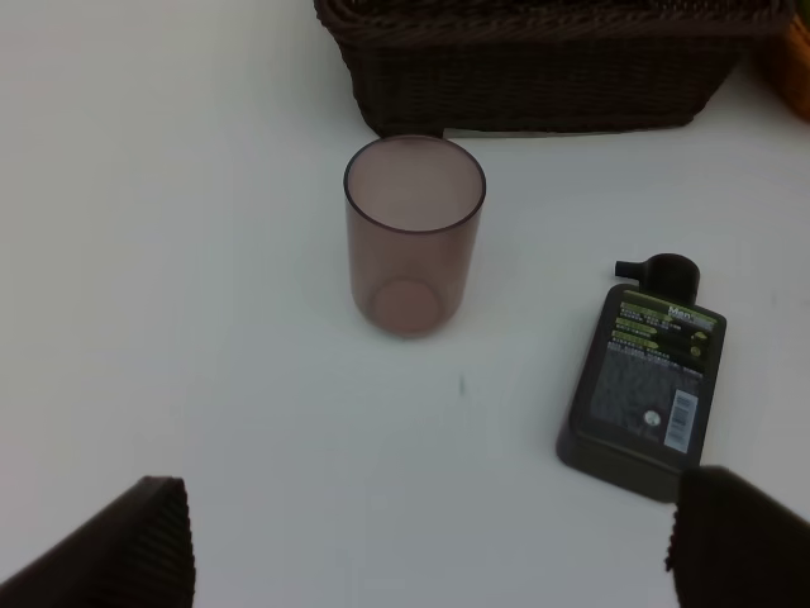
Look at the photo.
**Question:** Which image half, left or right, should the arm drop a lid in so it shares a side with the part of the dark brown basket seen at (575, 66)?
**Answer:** Right

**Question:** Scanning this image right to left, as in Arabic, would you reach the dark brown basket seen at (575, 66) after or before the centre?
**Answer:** Before

